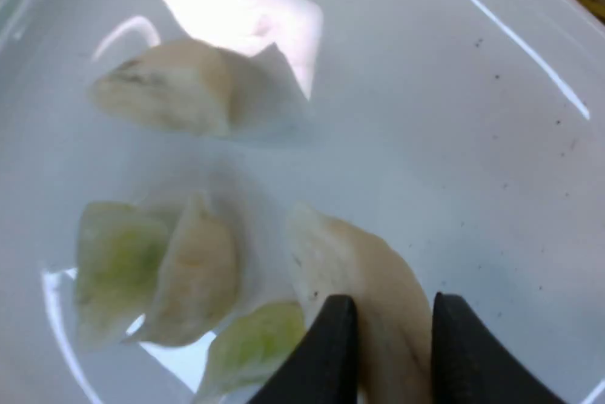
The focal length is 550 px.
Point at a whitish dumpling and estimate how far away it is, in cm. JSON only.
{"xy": [195, 295], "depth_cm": 19.4}
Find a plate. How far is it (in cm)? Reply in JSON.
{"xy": [459, 116], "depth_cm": 18.8}
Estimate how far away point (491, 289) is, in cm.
18.7
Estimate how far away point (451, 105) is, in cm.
18.8
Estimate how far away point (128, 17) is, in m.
0.22
